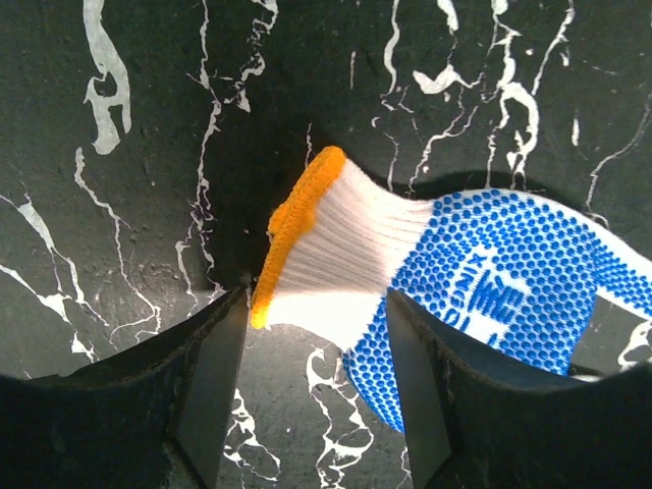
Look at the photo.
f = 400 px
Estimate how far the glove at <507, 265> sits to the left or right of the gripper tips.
7.7 centimetres right

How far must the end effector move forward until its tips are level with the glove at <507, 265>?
1.7 centimetres

